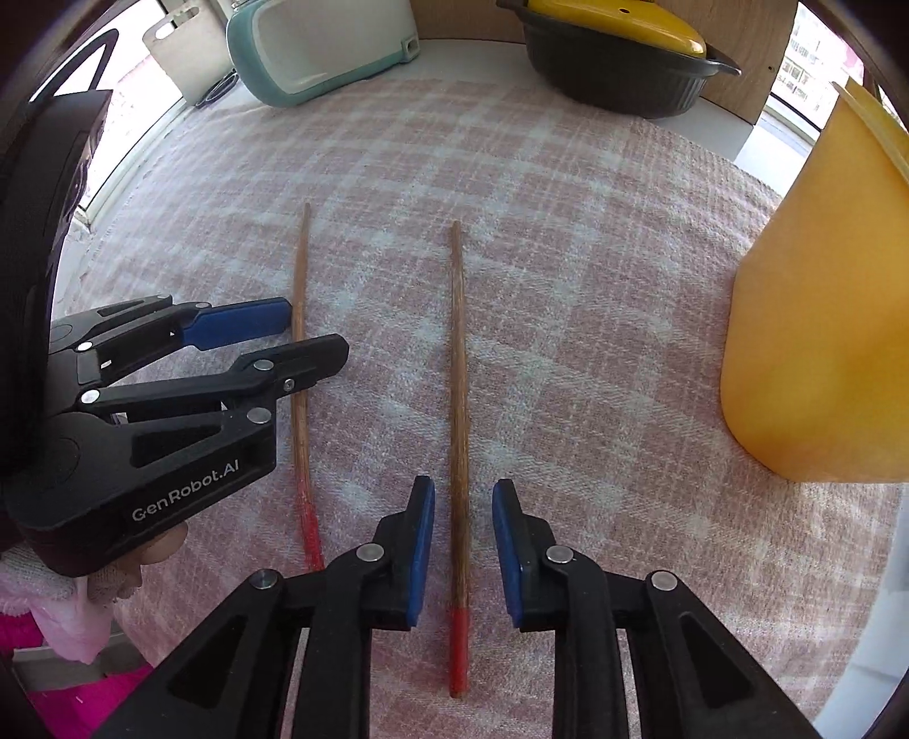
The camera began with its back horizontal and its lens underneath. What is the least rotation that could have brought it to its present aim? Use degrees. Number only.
19
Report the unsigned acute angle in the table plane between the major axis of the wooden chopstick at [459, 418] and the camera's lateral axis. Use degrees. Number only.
90
